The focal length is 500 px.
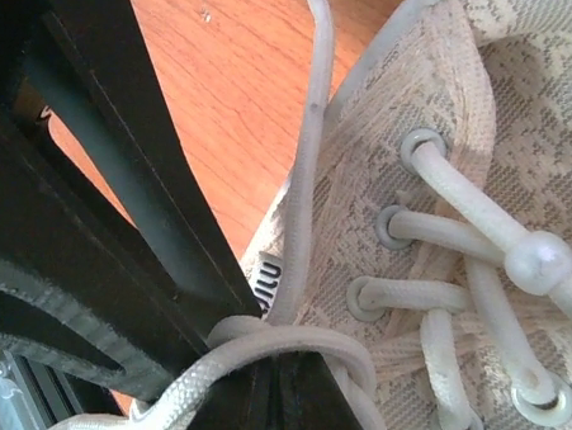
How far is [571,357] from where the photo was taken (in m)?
0.079

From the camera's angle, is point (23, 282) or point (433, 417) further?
point (433, 417)

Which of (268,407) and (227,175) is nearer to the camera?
(268,407)

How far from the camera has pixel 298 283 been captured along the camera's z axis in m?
0.098

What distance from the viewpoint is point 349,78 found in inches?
4.21

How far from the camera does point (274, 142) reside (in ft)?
0.583

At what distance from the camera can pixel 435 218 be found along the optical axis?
3.51 inches

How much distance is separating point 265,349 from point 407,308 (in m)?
0.030

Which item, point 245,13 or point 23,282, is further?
point 245,13

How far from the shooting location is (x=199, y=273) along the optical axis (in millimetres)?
90

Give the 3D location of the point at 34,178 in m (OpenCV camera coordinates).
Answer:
(-0.032, -0.005, 0.061)

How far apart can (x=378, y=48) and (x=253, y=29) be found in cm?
8.8

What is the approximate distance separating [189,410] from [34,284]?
26 millimetres

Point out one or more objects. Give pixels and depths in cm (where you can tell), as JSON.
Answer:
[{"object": "white bead", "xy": [535, 259], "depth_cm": 7.5}, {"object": "lace", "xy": [287, 335]}]

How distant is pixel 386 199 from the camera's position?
100 mm

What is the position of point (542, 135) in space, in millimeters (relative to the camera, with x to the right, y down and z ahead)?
(48, -15, 94)

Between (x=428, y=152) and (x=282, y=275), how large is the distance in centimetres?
3.7

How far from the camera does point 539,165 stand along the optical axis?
95mm
